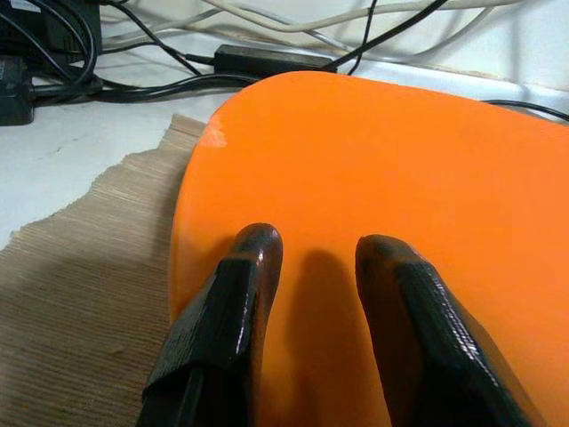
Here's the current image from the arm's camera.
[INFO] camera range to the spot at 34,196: 19.6 centimetres
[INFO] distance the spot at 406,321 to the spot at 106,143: 25.4 centimetres
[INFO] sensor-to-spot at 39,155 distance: 23.5 centimetres
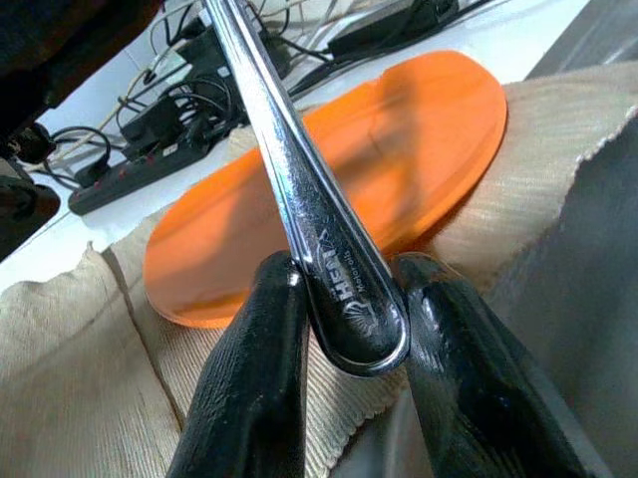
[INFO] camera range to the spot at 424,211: 15.3 centimetres
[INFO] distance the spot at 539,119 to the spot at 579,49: 10.7 centimetres
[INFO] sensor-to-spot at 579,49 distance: 22.2 centimetres
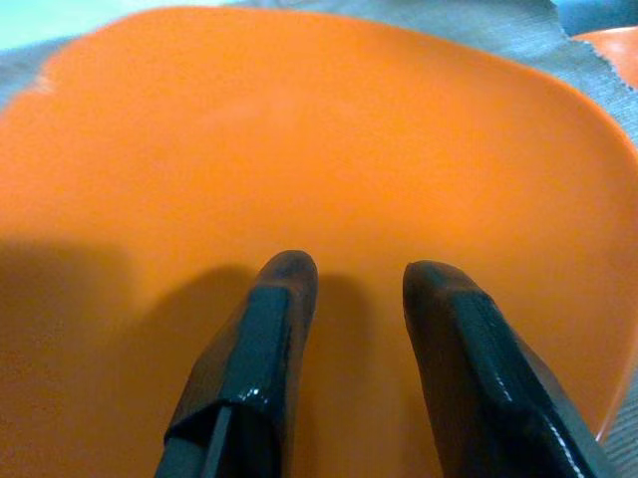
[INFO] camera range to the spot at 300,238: 12.9 centimetres
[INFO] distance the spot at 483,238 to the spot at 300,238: 5.7 centimetres
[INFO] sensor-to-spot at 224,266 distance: 12.3 centimetres
